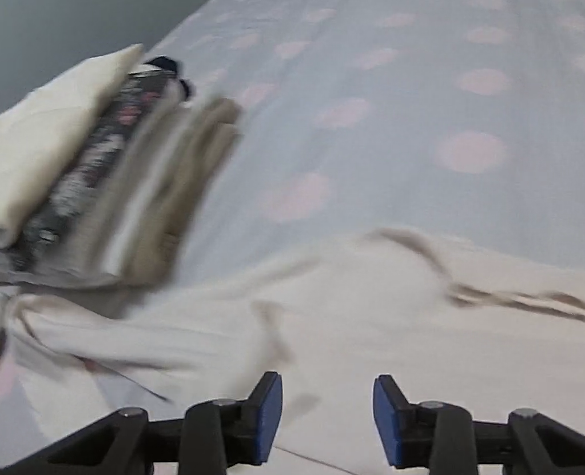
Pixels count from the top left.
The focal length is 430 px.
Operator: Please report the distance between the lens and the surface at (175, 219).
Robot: Approx. 18.2 inches
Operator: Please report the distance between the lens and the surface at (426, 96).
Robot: Approx. 19.5 inches
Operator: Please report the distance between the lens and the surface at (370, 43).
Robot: Approx. 25.2 inches
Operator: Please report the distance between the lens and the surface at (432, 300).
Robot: Approx. 12.6 inches
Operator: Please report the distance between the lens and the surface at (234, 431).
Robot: Approx. 3.6 inches
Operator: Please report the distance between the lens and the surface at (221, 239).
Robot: Approx. 17.6 inches
